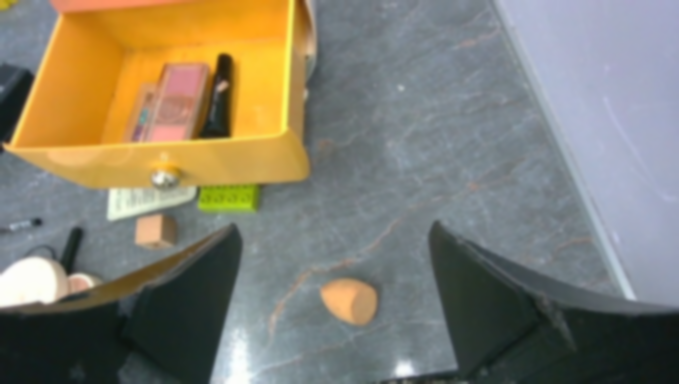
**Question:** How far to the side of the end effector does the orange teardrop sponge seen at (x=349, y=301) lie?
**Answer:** That's 0.5 in right.

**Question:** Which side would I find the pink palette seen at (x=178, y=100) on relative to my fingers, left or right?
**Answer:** Easy: left.

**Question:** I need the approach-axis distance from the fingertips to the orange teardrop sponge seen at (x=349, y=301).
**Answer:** About 1.6 in.

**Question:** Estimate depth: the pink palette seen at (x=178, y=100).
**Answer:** The depth is 12.8 in.

